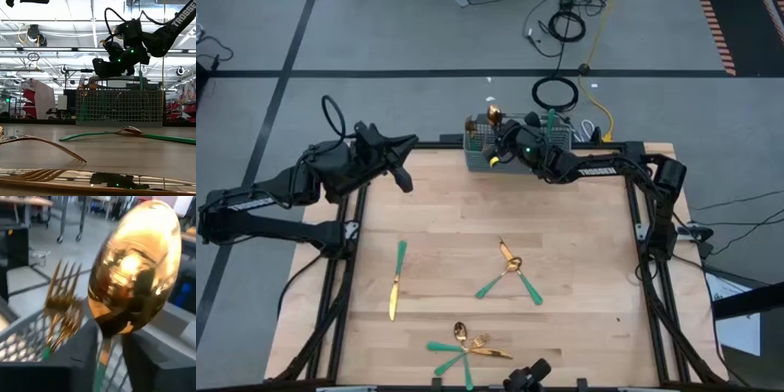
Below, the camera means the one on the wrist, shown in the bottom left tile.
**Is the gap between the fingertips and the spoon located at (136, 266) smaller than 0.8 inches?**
no

